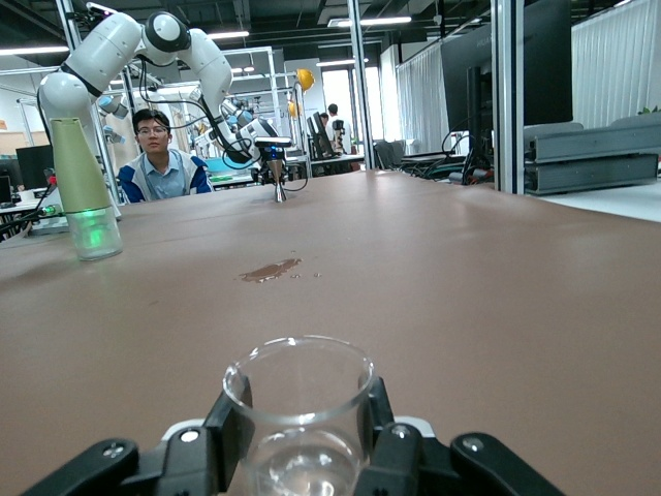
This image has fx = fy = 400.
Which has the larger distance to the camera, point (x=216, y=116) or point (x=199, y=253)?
point (x=216, y=116)

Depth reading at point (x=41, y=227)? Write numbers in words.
forty-two inches

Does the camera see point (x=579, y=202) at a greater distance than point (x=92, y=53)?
no

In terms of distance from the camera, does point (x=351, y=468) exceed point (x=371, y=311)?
no

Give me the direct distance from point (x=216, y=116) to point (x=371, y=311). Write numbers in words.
forty-three inches

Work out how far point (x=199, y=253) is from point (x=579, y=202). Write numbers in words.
twenty-seven inches

